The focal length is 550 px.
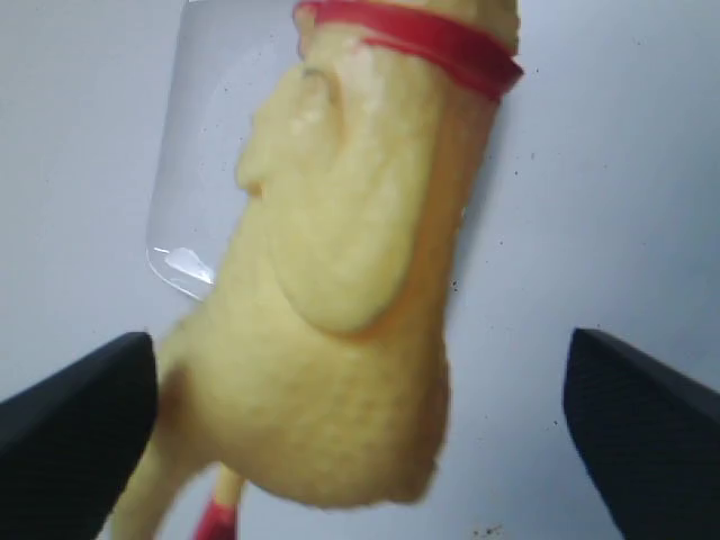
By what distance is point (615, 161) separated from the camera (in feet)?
0.986

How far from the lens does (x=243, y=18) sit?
0.387 metres

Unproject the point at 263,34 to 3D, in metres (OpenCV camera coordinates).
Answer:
(-0.065, -0.145, 0.382)

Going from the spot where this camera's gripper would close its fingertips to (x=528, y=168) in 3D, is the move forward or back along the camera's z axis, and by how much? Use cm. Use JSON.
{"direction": "forward", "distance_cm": 19.3}

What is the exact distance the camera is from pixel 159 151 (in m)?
0.431

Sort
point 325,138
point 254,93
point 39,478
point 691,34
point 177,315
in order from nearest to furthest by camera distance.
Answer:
point 39,478 → point 325,138 → point 691,34 → point 254,93 → point 177,315

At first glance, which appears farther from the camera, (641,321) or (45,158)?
(45,158)

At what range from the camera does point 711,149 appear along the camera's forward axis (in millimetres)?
284

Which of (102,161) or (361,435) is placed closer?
(361,435)

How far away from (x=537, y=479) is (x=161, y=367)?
286 mm

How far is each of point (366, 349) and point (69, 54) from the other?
1.510 feet

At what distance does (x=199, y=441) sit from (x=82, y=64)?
1.400ft

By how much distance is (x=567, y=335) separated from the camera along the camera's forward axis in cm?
32.1

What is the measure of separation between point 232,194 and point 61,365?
9.88 inches

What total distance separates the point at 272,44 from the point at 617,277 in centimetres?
26.4

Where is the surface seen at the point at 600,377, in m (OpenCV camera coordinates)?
(0.046, 0.025, 0.107)

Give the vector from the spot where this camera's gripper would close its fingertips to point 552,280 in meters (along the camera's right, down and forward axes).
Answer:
(0.110, -0.011, 0.199)

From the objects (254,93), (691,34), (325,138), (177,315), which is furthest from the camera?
(177,315)

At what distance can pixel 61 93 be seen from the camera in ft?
1.521

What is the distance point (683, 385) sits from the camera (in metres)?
0.094

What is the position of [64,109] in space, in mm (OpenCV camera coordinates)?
(-244, -113, 465)

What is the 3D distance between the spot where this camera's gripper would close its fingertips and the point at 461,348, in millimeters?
236

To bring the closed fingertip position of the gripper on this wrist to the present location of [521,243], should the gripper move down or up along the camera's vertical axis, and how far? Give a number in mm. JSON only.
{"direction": "up", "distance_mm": 33}

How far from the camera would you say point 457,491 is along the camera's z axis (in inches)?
14.10

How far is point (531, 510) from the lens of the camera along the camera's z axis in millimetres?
340

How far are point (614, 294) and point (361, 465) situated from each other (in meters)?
0.250

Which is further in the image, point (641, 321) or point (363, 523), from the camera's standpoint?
point (363, 523)
